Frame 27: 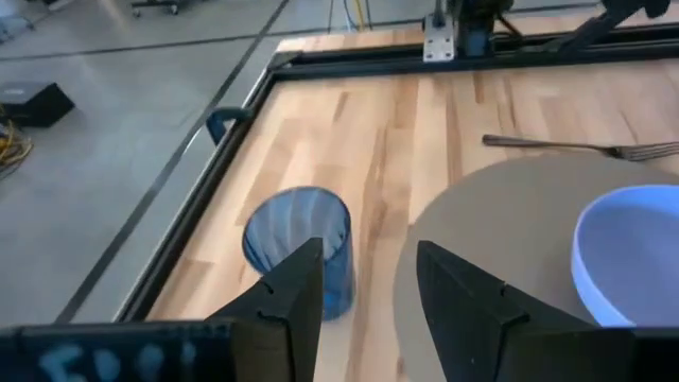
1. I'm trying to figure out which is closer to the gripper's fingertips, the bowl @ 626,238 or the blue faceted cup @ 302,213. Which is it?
The blue faceted cup.
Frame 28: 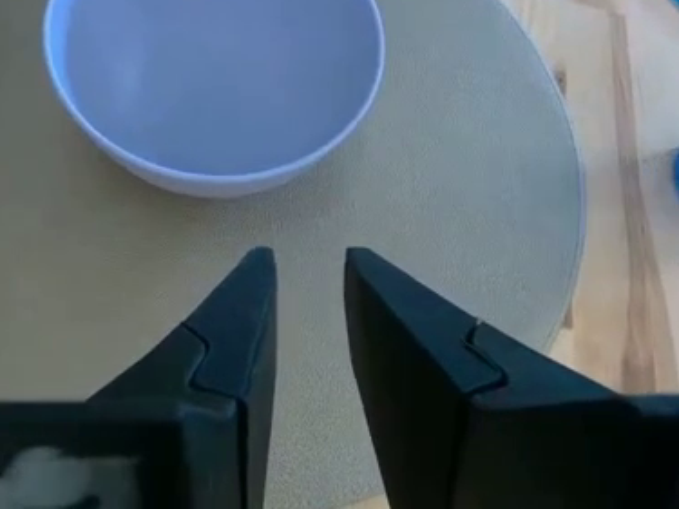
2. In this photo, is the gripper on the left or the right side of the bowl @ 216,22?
Right.
